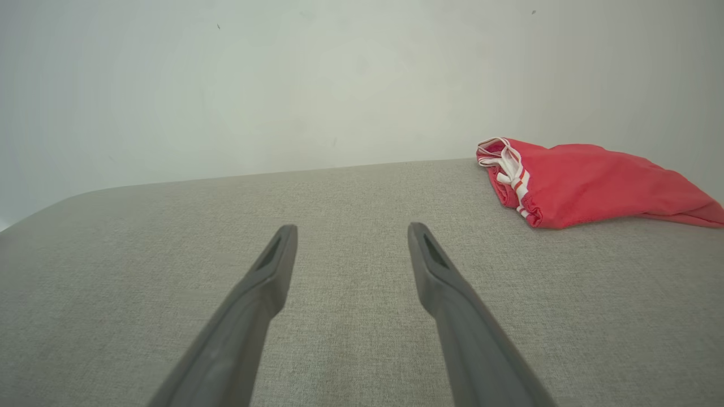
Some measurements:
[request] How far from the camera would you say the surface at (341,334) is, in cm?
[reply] 19.5
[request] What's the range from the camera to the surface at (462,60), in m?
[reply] 0.517
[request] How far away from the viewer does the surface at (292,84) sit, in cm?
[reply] 56.1
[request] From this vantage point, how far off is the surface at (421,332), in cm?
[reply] 18.9
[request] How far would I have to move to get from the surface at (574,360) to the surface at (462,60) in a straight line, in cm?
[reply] 52.9
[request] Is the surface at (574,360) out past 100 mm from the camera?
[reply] yes
